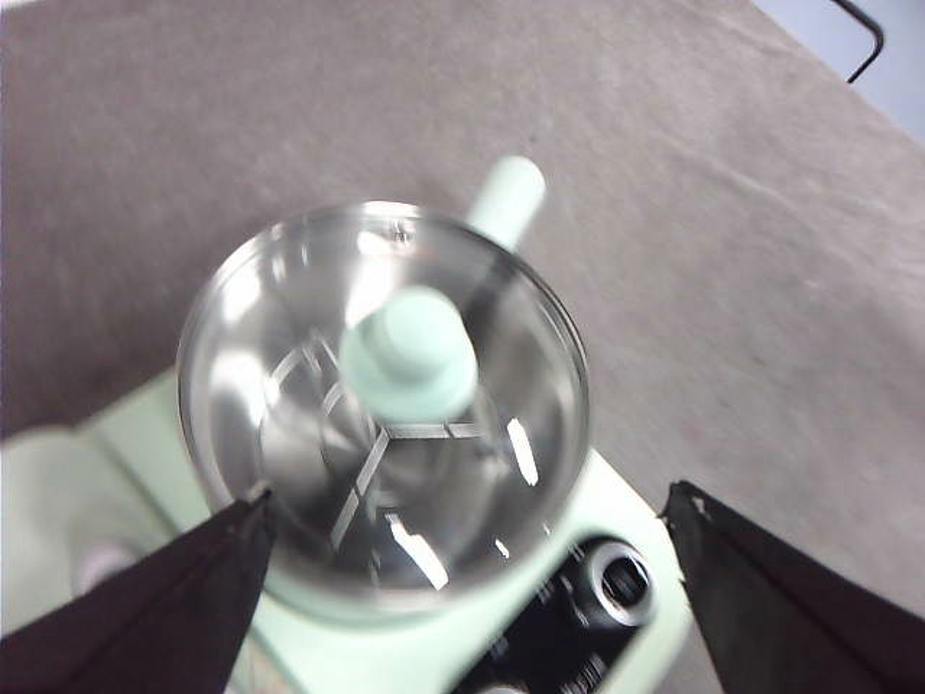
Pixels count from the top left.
Side to side, the width of the lid at pixel 255,386 is about 15.4 centimeters.
